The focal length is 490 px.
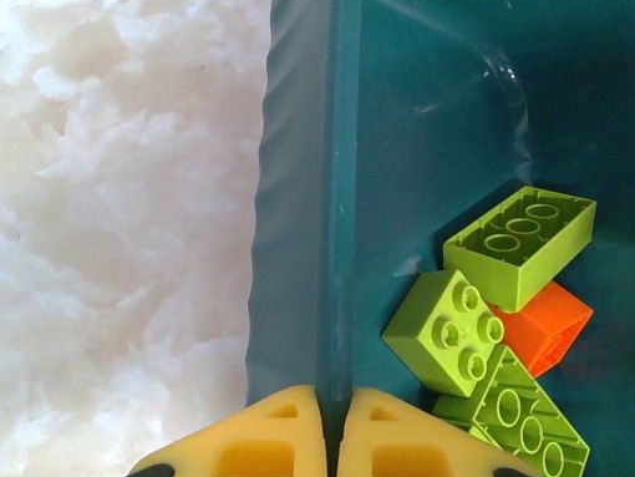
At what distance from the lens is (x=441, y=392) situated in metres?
0.175

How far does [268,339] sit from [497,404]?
93mm

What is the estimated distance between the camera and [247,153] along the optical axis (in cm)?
24.3

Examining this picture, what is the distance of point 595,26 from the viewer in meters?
0.196

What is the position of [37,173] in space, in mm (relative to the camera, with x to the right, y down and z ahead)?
(-134, -31, 237)

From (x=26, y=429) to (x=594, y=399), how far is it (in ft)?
0.764

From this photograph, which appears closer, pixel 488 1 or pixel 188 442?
pixel 188 442

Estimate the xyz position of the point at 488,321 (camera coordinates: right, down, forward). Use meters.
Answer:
(0.059, 0.029, 0.168)

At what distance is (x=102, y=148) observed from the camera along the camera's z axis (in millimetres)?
242

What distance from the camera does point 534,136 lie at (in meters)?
0.223

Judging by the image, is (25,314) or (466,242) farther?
(25,314)

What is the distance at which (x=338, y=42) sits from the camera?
95 mm

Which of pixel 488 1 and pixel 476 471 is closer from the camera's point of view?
pixel 476 471

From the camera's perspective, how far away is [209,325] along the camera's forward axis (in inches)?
8.58

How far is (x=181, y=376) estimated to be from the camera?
0.693 ft

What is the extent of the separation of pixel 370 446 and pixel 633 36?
0.201 metres

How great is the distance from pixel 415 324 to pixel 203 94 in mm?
164
